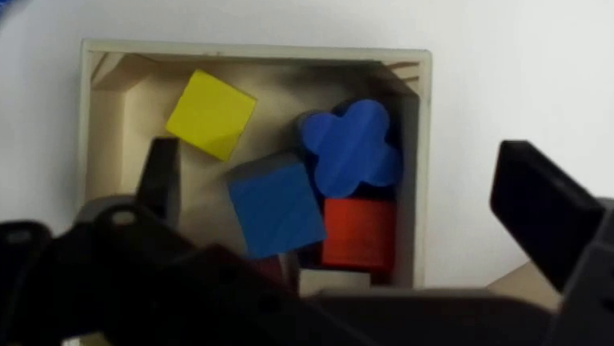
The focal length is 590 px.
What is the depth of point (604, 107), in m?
0.27
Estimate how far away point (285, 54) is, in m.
0.22
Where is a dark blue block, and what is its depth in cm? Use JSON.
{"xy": [270, 185], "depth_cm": 21.6}
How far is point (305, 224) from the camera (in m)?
0.21
